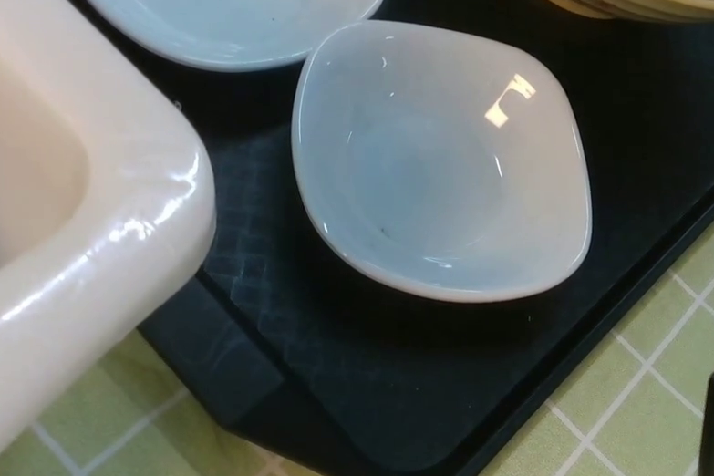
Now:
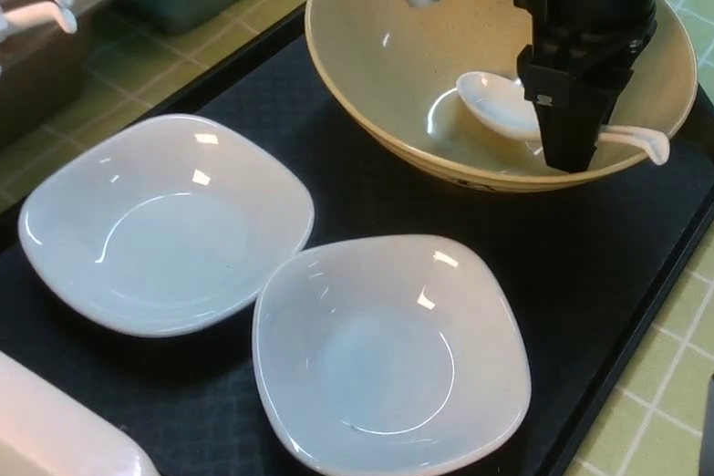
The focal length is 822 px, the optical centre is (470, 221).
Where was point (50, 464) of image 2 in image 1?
[79, 118]
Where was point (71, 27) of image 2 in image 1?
out of view
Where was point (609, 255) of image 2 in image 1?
[687, 131]
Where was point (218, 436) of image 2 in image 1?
[229, 199]
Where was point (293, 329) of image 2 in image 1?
[339, 105]
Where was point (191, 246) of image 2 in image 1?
out of view
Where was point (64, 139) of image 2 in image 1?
out of view
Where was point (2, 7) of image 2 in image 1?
out of view
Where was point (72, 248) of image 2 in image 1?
out of view
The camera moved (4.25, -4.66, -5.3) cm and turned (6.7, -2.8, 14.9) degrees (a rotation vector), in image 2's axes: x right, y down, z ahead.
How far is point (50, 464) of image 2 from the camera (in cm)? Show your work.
In image 1: (79, 118)
Lens distortion: small
Corrected for the turn = (79, 118) rotated by (-6.7, 2.8, -14.9) degrees = (126, 311)
Disparity in y = 311 - 464 = -153 px
Pixels from centre = 311 - 221 = 90 px
Depth = (focal length * move down - pixels from centre * move ahead) / disparity = (822 * (-4.66) - 90 * (-5.3)) / (-153) = (-3830.52 - (-477)) / (-153) = -3353.52 / (-153) = 21.9 cm
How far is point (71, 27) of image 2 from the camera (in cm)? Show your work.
In image 1: out of view, so can't triangulate
Depth by eye ~ 38.3 cm
